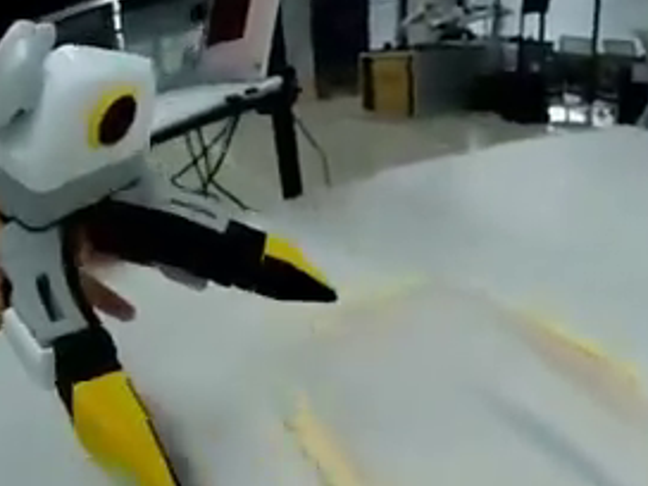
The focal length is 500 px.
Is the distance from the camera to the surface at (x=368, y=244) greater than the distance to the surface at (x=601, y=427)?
Yes.
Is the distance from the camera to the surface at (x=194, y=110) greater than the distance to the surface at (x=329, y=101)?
No.
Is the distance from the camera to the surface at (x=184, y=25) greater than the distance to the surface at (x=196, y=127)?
Yes.
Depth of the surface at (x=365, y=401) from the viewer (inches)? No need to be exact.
I'd estimate 11 in.
